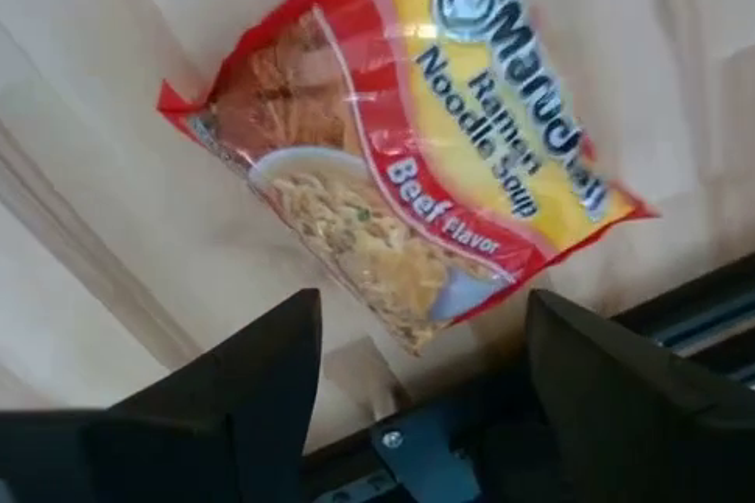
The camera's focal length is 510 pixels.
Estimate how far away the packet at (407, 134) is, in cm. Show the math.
Real span ≈ 9.8 cm
Endpoints: (276, 212), (546, 53)
Apparent span = √((546 − 276)² + (212 − 53)²) = 313 px
Distance = focal length × real span / apparent span = 510 × 9.8 / 313 = 16.0 cm
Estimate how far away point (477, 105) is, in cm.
15.6
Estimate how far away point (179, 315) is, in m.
0.216
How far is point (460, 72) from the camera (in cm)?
15.1
